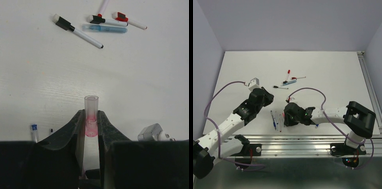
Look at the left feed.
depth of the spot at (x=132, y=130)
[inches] Roughly 14.8 in
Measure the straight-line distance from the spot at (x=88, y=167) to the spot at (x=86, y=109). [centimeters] Roughly 20.6 cm
